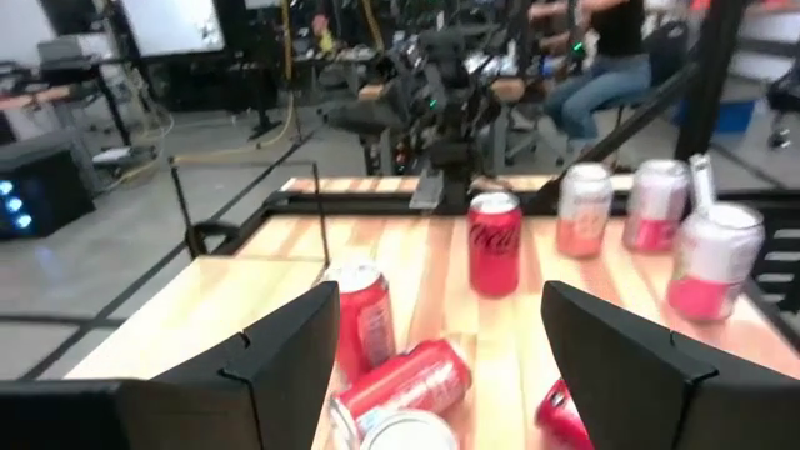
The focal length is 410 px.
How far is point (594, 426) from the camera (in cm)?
8.3
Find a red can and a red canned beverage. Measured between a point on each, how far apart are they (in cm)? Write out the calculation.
Red can: at (495, 213), depth: about 47.9 cm
Red canned beverage: at (659, 193), depth: about 56.3 cm
Difference in the image plane: about 25.2 cm
Depth difference = 56.3 - 47.9 = 8.4 cm
Distance = sqrt(difference in the image plane^2 + depth difference^2) = sqrt(25.2^2 + 8.4^2) = 26.6 cm
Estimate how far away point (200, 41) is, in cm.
321.4
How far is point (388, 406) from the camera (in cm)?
32.3
